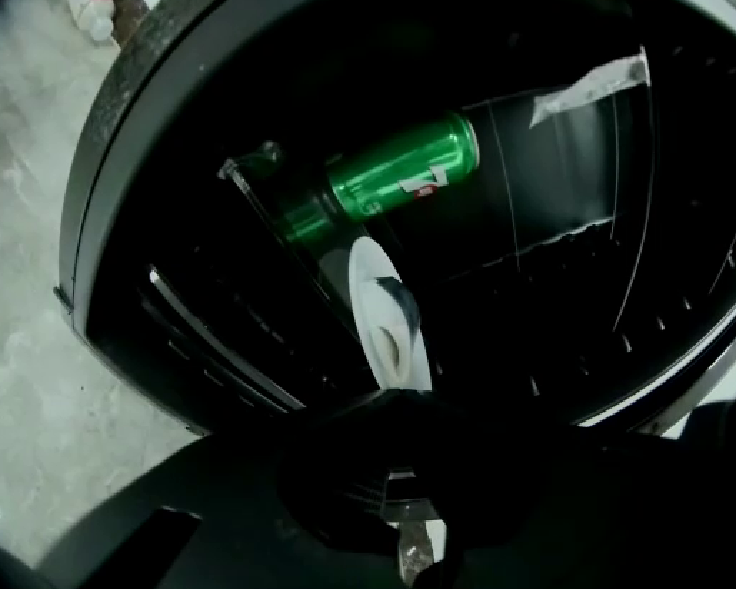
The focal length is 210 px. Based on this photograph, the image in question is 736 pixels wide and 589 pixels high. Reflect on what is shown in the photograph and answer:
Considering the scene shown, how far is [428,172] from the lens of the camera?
0.131 meters

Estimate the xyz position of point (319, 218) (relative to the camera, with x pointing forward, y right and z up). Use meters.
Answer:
(0.163, -0.039, 0.059)

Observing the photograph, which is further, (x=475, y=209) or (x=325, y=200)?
(x=475, y=209)

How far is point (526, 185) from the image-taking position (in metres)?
0.264

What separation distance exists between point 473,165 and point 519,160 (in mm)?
212

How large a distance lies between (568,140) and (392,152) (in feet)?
1.064

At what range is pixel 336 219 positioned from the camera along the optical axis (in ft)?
0.546

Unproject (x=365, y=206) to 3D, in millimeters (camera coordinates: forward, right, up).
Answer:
(154, -3, 65)

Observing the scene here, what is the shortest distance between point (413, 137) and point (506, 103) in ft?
0.749

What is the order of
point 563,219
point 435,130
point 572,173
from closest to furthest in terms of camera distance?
point 435,130, point 572,173, point 563,219

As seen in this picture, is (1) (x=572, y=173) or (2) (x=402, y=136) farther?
(1) (x=572, y=173)

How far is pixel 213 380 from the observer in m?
0.213

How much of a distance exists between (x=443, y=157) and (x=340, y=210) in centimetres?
8.4

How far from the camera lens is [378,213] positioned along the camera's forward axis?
16.2cm

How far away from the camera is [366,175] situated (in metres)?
0.137

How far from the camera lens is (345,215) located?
6.42 inches

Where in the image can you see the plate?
(389,319)

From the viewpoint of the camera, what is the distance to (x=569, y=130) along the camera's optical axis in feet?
0.624
